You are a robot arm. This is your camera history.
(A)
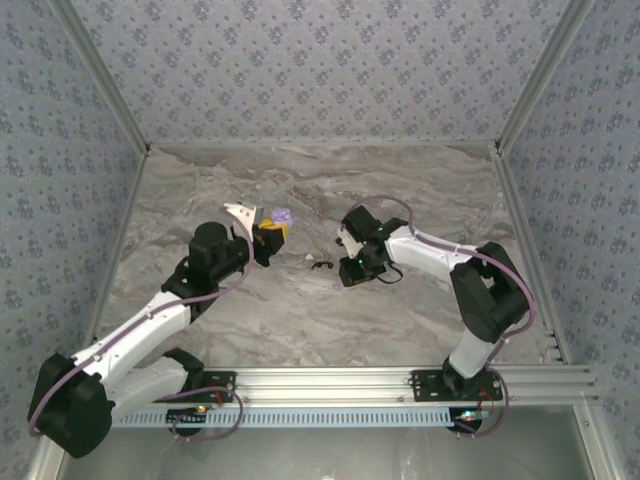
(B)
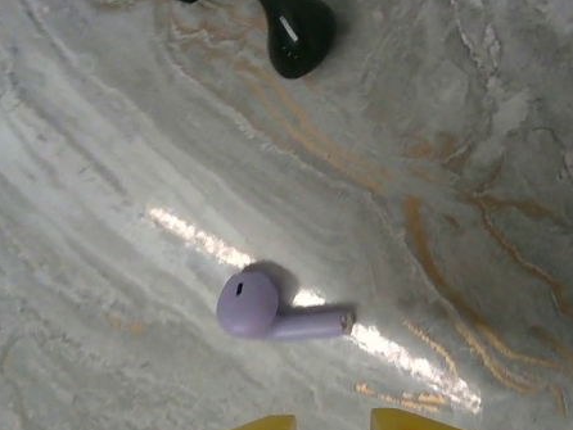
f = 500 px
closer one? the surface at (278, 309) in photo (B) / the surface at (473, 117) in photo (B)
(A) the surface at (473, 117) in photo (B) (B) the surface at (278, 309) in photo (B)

A

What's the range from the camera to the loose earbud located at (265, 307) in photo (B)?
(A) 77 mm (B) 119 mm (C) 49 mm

B

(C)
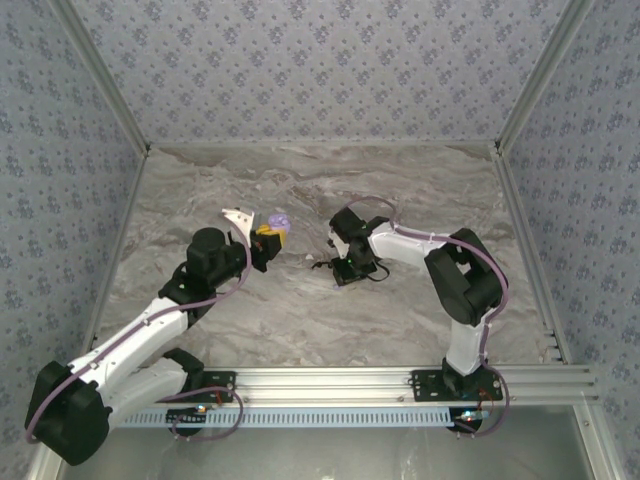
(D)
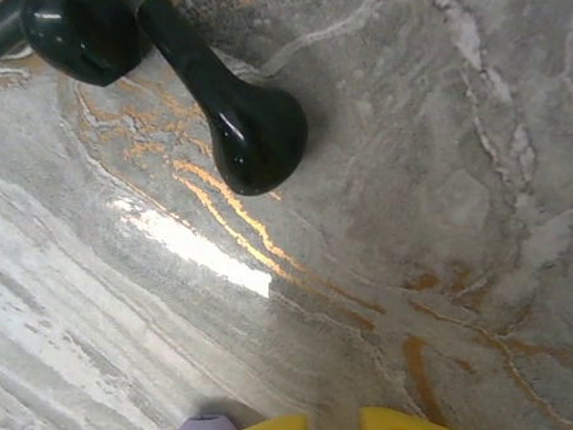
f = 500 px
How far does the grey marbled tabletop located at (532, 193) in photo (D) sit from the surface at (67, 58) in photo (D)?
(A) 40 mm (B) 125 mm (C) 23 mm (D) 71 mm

D

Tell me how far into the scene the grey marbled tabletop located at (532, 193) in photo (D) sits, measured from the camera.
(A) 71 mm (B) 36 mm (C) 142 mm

A

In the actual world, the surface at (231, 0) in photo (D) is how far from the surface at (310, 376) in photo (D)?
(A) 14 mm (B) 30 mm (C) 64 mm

C

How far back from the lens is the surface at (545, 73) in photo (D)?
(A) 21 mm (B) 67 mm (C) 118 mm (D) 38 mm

B

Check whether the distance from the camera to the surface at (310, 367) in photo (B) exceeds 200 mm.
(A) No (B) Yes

A

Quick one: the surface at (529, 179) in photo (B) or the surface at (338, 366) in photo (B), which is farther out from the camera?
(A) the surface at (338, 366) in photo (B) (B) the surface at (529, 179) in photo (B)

A

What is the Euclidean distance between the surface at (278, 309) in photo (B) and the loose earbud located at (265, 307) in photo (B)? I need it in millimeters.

10 mm

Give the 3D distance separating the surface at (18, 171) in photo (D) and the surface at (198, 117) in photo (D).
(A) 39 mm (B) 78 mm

A

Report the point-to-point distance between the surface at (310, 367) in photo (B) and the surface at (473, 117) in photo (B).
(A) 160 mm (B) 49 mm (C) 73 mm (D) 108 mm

C

